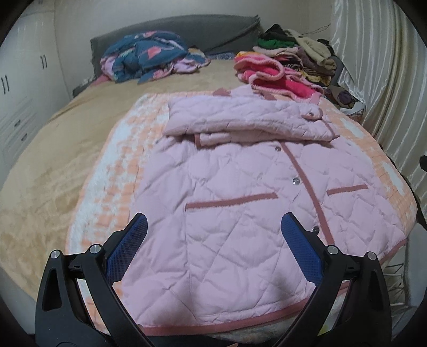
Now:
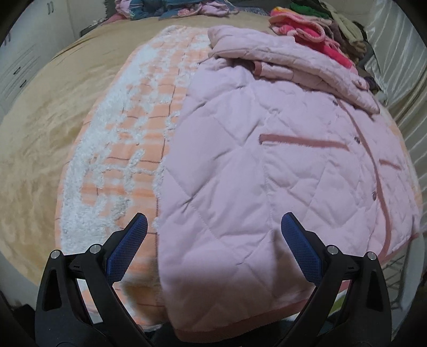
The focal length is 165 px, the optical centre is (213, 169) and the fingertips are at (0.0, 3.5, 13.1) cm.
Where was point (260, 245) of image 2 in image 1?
[181, 279]
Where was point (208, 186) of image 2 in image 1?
[148, 242]
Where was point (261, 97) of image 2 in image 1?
[193, 171]
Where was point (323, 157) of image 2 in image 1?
[237, 213]
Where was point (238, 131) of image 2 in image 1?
[170, 203]
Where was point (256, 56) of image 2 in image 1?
[195, 130]
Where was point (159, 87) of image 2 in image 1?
[128, 168]
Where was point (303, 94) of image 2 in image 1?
[239, 153]
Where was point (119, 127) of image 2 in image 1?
[103, 202]
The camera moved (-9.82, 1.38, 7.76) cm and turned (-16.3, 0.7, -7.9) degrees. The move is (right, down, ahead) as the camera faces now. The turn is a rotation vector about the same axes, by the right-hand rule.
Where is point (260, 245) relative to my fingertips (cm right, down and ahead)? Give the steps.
Same point in image 1: (181, 279)
Lens distortion: too large to triangulate
Depth by eye ≈ 12.3 cm
Right of the camera ≈ 3.9 cm
Down from the camera ≈ 6.3 cm
From the fingertips = (right, down, depth) - fingertips = (3.9, 6.3, 12.3) - (0.0, 3.5, 13.1) = (3.9, 2.8, -0.8) cm
Is that point where the fingertips would close? no
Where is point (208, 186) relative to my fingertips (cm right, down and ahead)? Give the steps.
Same point in image 1: (148, 242)
Lens distortion: too large to triangulate
Depth by eye ≈ 13.8 cm
Right of the camera = (x - centre x) × depth / focal length = (208 - 213) × 13.8 / 165 = -0.4 cm
Down from the camera = (y - centre y) × depth / focal length = (186 - 169) × 13.8 / 165 = 1.4 cm
From the fingertips = (right, down, depth) - fingertips = (-0.4, 1.4, 13.8) - (0.0, 3.5, 13.1) = (-0.4, -2.1, 0.7) cm
Is that point where the fingertips would close? maybe
